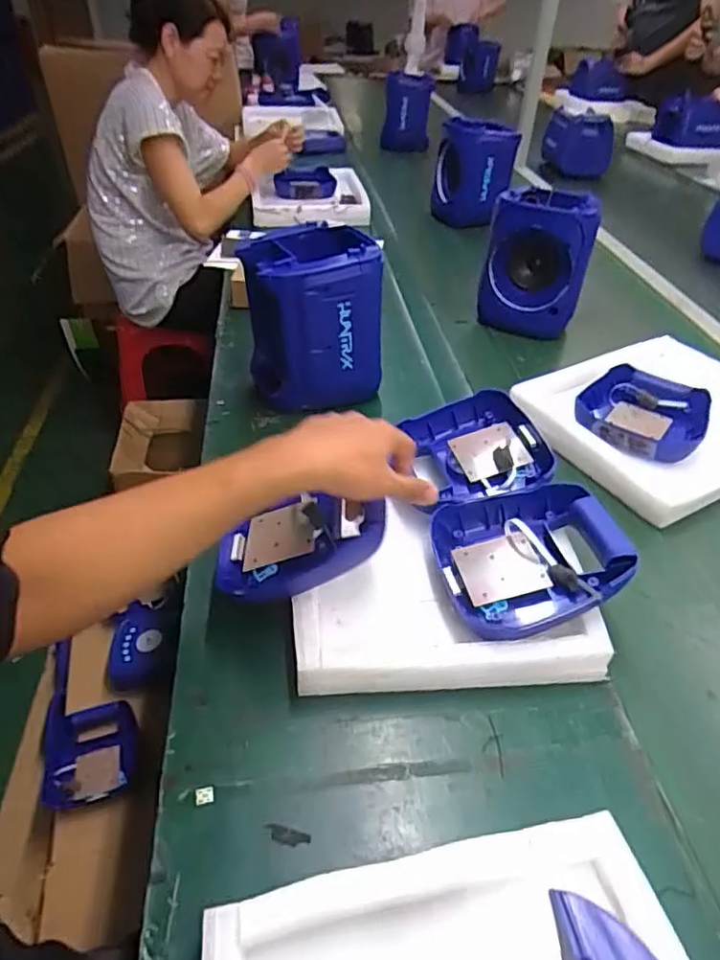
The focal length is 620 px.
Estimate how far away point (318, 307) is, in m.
0.816
